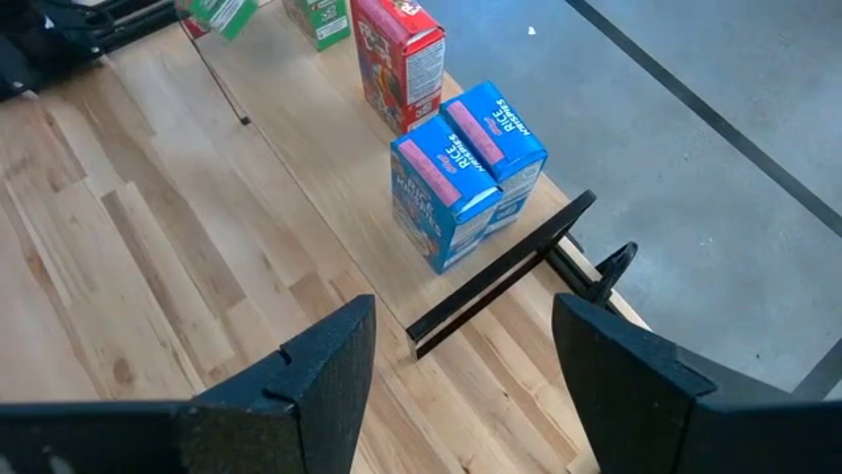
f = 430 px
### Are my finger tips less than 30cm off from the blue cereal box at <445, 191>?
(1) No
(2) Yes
2

